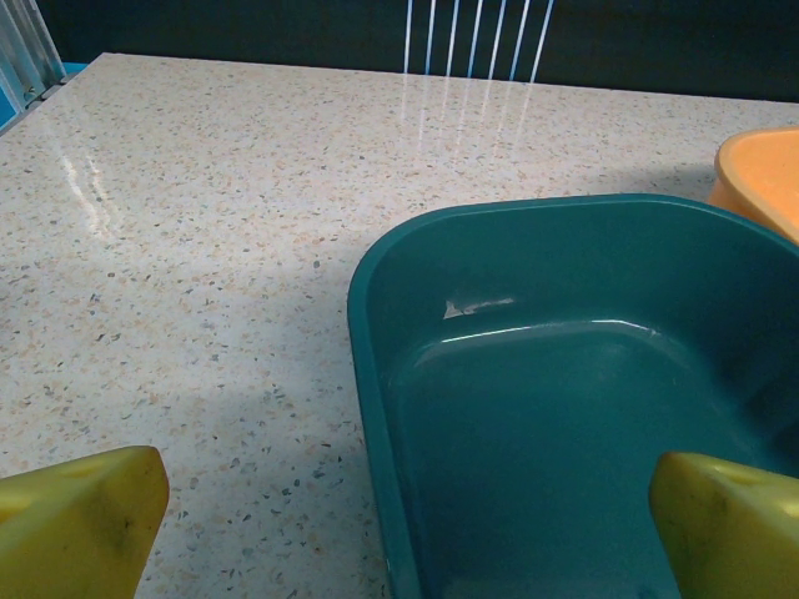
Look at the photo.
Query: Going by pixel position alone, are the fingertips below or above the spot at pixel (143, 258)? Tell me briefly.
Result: The fingertips appear below the spot at pixel (143, 258) in the 2D image.
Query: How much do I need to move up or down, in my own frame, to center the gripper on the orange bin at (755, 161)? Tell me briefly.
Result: Looks like 2.6 centimetres up.
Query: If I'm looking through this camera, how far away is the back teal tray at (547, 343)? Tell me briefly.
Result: 21.3 centimetres from the camera.
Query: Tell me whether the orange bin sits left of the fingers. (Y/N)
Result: N
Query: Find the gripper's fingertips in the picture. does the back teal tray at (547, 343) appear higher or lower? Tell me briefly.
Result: The back teal tray at (547, 343) is higher in the picture.
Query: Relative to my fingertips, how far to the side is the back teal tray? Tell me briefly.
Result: 6.2 centimetres right or so.
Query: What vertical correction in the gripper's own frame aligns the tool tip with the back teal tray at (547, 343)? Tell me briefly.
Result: Shift 4.2 centimetres down.
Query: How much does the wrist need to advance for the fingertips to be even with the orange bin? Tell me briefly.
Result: Approx. 17.7 centimetres.
